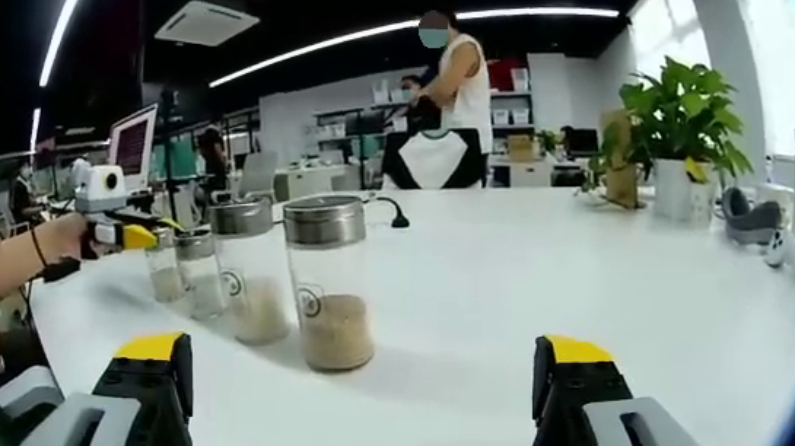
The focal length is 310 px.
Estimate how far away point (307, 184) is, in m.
3.664
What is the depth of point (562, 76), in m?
4.104
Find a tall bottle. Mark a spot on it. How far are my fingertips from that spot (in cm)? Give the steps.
Where the fingertips would meet: at (387, 325), depth ≈ 12.8 cm
Tall bottle: at (330, 283), depth ≈ 19.3 cm
Forward = object depth - fingertip depth = 19.3 - 12.8 = 6.5 cm
Right of the fingertips ≈ -3.2 cm
Down from the fingertips ≈ -0.2 cm
Straight-line distance = √(forward² + right² + down²) = √(6.5² + (-3.2)² + (-0.2)²) = 7.2 cm
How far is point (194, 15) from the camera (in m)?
2.327
